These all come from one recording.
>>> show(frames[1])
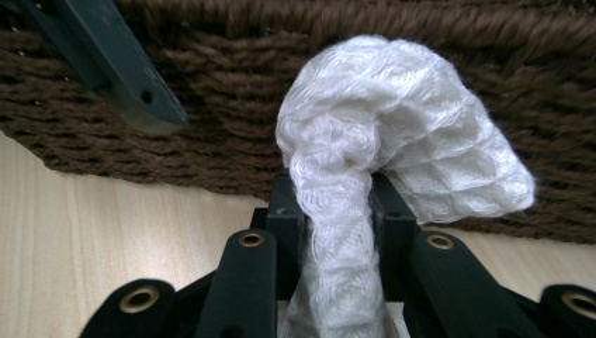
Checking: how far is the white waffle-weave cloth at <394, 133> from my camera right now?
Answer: around 7.4 cm
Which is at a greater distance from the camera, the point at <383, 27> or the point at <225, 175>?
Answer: the point at <225, 175>
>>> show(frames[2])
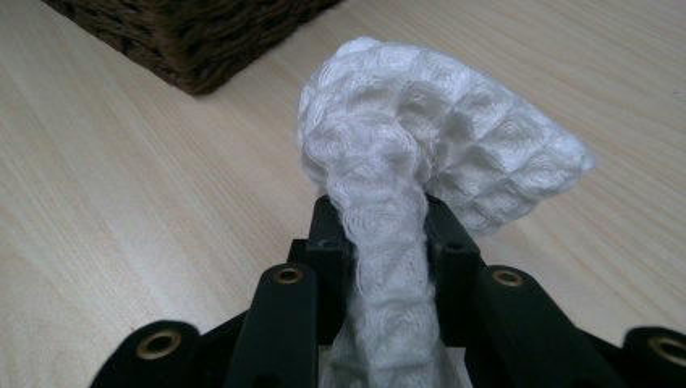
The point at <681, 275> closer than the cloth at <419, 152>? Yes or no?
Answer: no
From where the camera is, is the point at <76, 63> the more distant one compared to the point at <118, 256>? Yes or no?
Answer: yes
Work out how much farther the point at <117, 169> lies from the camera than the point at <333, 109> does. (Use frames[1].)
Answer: around 10.1 cm
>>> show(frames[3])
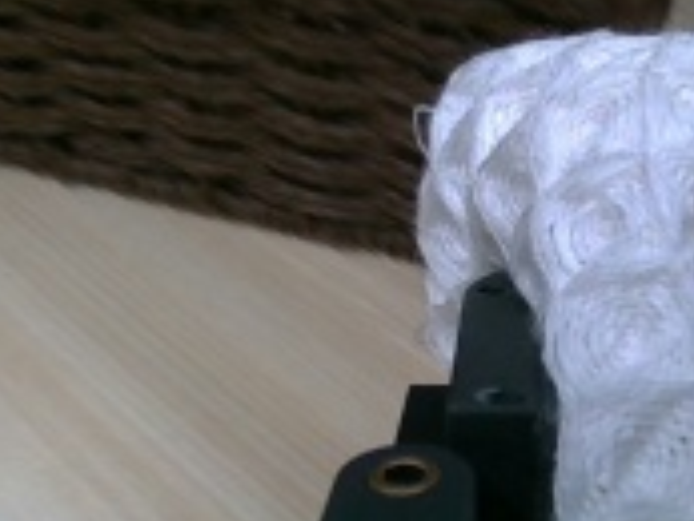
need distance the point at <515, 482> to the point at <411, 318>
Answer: around 12.3 cm
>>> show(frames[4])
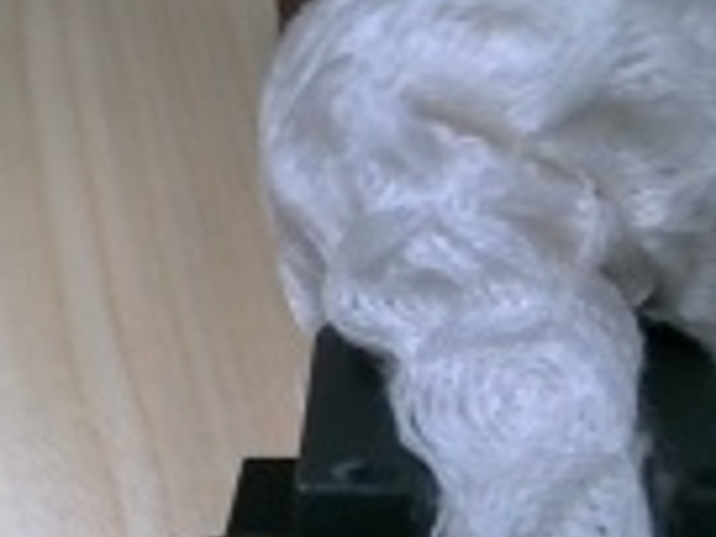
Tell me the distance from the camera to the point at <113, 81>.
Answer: around 14.9 cm
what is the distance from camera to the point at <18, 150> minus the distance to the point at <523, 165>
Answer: around 5.9 cm
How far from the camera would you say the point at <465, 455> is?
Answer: around 7.7 cm
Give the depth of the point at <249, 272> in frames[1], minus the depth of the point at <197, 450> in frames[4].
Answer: -6.9 cm
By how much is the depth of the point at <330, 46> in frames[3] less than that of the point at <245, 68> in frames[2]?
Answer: 4.4 cm
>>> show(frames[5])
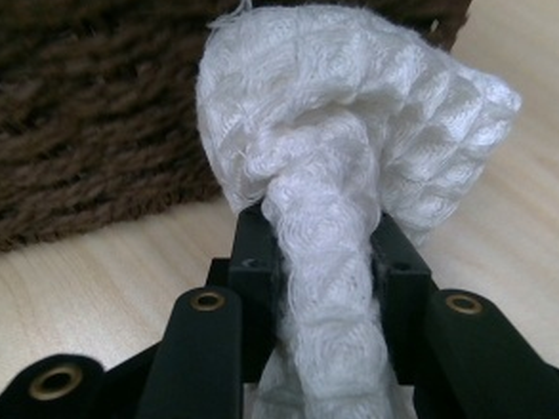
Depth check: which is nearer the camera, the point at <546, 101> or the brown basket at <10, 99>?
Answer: the brown basket at <10, 99>
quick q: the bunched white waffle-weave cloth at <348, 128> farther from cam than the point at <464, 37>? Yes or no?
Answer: no
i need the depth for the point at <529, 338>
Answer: around 12.6 cm
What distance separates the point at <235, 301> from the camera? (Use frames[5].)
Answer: around 6.9 cm
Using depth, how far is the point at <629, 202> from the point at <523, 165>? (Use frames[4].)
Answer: around 0.8 cm
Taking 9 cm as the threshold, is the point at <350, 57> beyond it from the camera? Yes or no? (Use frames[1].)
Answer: no
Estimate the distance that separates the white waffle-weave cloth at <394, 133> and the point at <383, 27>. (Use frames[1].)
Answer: around 2.5 cm
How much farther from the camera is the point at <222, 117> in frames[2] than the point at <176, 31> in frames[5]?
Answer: 10.7 cm
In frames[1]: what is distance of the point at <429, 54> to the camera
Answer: around 6.7 cm
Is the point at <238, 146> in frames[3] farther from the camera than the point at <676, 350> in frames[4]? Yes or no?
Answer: yes
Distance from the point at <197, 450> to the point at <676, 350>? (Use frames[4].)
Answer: around 5.8 cm
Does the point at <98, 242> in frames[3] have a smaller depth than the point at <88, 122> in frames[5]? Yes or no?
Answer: no
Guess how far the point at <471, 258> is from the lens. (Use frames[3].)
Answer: around 10.1 cm
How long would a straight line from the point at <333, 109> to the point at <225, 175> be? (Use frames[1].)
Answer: around 9.7 cm
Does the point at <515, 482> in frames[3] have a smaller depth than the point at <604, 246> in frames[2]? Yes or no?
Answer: yes
